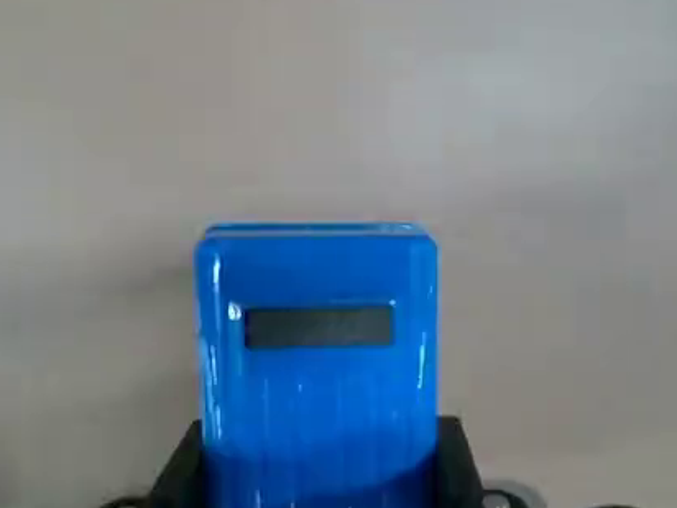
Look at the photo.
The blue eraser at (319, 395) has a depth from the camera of 13 cm.
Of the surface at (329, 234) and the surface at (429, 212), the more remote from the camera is the surface at (429, 212).
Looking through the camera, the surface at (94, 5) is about 26 cm away.
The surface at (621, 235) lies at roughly 26 cm from the camera.
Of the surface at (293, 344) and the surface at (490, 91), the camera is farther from the surface at (490, 91).
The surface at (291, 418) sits 13 cm from the camera.
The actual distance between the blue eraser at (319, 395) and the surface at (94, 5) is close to 21 cm.
